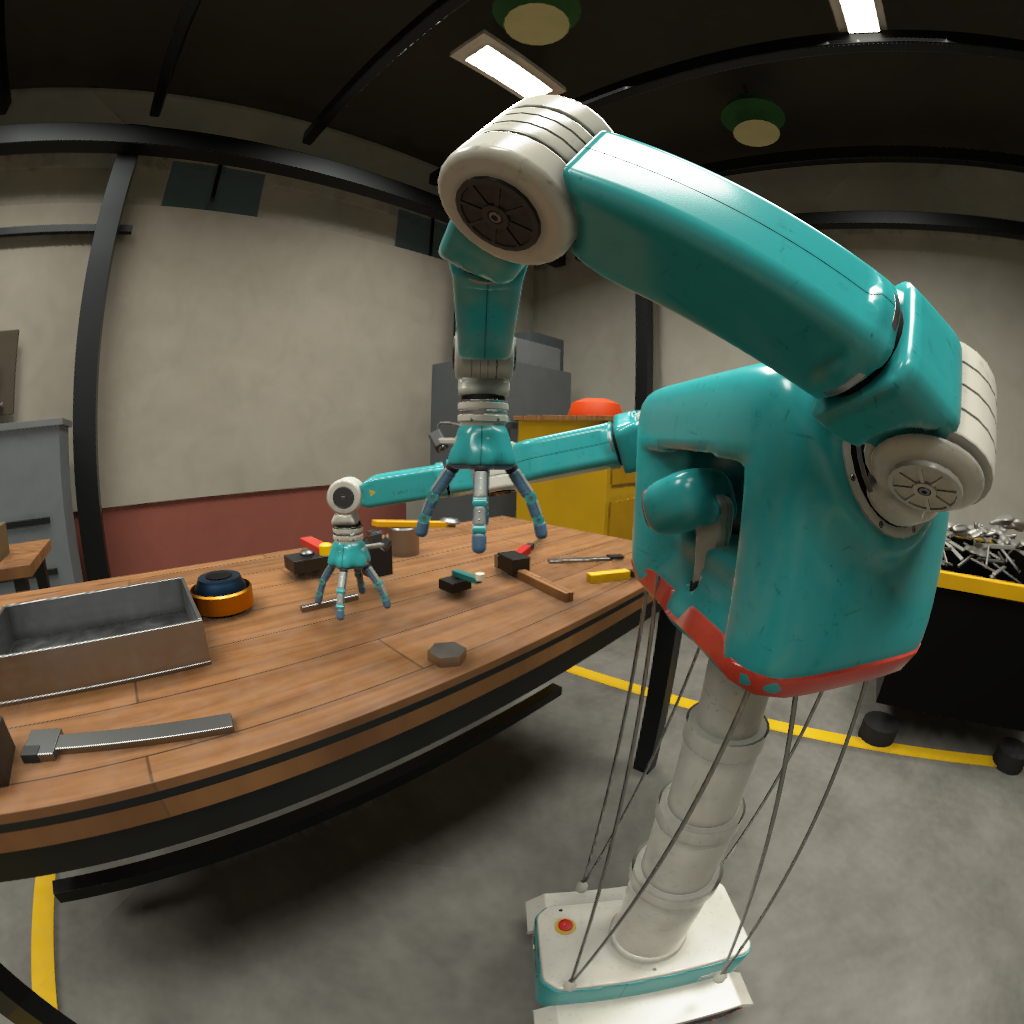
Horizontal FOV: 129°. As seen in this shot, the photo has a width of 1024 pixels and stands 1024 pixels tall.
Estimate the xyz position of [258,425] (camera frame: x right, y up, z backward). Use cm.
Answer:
(-210.0, 71.7, -331.9)

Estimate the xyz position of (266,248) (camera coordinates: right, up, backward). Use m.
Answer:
(-2.094, 2.247, -3.029)

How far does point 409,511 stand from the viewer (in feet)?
15.463

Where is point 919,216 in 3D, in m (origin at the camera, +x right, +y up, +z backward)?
(3.494, 2.534, -2.156)

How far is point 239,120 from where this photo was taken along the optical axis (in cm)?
249.7

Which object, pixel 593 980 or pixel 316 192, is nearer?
pixel 593 980

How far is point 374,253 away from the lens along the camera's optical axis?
3796 mm

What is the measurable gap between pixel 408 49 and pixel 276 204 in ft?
5.897

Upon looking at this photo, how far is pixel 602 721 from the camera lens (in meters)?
1.892

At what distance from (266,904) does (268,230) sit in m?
4.384

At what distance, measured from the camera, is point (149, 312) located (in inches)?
96.34

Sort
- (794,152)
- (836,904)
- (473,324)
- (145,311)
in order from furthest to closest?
(794,152) > (145,311) > (836,904) > (473,324)

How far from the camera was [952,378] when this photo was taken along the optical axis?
0.534 ft

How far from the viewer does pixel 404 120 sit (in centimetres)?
321.2

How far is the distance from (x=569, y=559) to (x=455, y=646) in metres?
0.654

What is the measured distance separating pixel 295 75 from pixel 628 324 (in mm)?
4335

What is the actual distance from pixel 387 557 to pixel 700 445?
0.784m

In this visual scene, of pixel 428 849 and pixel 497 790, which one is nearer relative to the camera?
pixel 428 849

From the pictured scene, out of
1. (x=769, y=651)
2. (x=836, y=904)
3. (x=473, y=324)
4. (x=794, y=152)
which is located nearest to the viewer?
(x=769, y=651)

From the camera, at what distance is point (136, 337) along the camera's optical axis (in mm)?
2416

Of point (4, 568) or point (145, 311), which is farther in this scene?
point (145, 311)

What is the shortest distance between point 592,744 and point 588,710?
10.43 inches

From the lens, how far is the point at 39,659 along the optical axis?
15.20 inches
